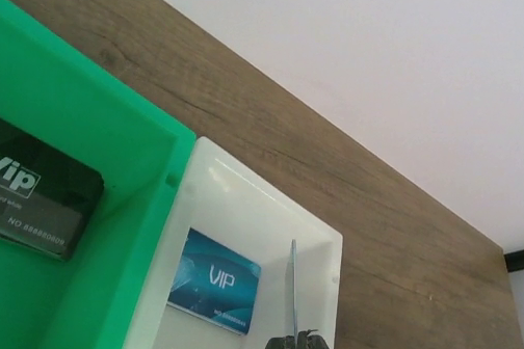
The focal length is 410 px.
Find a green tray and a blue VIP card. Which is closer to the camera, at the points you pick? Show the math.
Green tray: pixel (44, 322), depth ≈ 20.6 cm
Blue VIP card: pixel (214, 287), depth ≈ 27.8 cm
Comparison: 20.6 < 27.8
Closer: green tray
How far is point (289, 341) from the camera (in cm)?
8.7
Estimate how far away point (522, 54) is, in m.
0.387
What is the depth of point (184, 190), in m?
0.200
